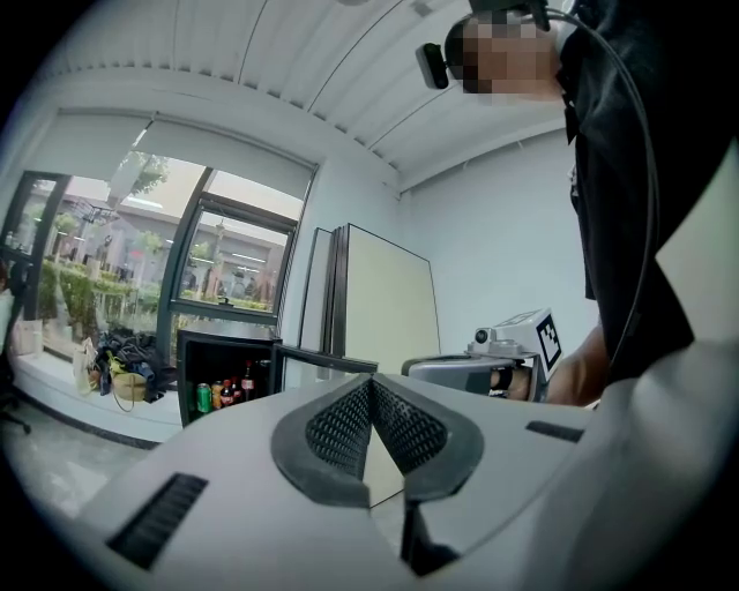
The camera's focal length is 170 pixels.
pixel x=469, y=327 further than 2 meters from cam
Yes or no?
no

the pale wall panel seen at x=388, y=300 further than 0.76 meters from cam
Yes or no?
yes

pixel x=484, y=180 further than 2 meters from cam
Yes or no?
no

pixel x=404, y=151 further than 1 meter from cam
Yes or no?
yes

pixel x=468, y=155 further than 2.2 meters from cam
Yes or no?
no

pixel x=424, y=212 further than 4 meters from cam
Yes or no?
no

